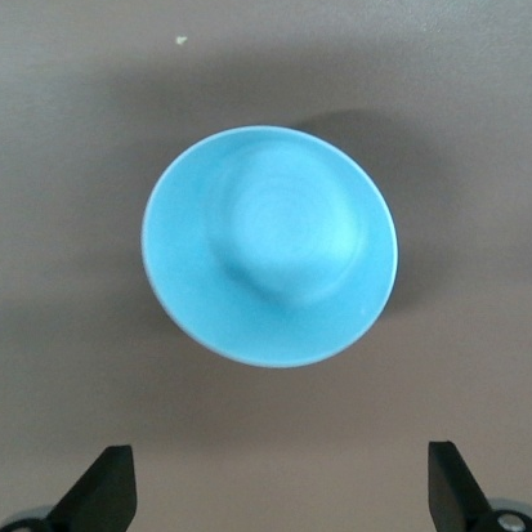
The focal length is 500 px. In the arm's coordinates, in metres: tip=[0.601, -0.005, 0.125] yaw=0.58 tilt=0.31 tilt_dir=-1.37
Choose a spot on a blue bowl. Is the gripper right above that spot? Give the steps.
Blue bowl: pixel (269, 244)
Spot straight below the gripper: (318, 293)
Error right in the image: about -0.026 m
Error up in the image: about 0.026 m
Image right, in the arm's axes = (cos(yaw), sin(yaw)) = (cos(0.58), sin(0.58)) = (0.836, 0.548)
Image up, in the arm's axes = (-sin(yaw), cos(yaw)) = (-0.548, 0.836)
Move = error right * image right + error up * image up = -0.026 * (0.836, 0.548) + 0.026 * (-0.548, 0.836) = (-0.036, 0.007) m
Target = tip + move = (0.601, -0.005) + (-0.036, 0.007) = (0.565, 0.002) m
Distance to move = sqrt((-0.036)^2 + 0.007^2) = 0.037 m
Lined up (within 0.02 m)? 0.037 >= 0.02, so no
